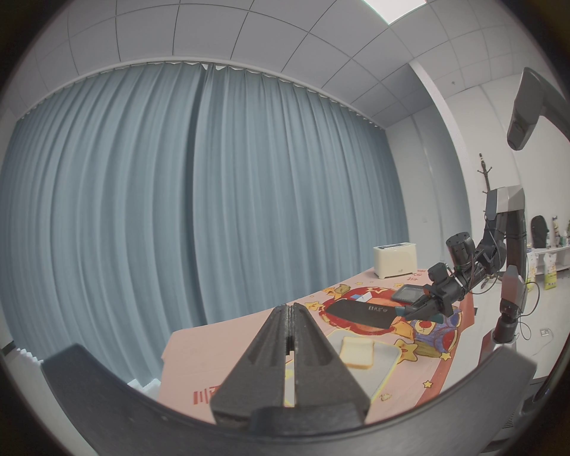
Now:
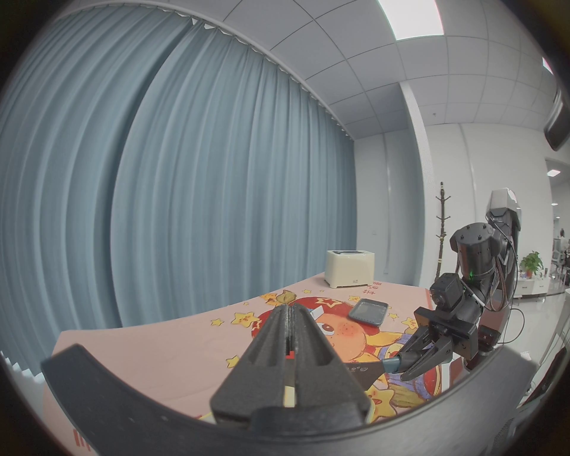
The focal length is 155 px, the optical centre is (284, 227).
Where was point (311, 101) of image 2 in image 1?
[333, 106]
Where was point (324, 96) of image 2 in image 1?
[344, 96]
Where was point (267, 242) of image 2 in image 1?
[321, 246]
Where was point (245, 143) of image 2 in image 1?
[286, 164]
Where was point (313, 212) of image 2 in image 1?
[358, 211]
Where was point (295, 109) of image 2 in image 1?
[320, 119]
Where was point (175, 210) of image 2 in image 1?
[242, 232]
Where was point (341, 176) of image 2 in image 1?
[380, 169]
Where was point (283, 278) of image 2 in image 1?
[340, 275]
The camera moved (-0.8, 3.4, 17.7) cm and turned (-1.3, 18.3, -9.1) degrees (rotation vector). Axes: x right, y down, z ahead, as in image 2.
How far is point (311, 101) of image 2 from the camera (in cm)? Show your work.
In image 1: (333, 106)
Lens distortion: too large to triangulate
Depth: about 172.9 cm
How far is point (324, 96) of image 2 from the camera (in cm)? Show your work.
In image 1: (344, 96)
Lens distortion: too large to triangulate
Depth: about 178.2 cm
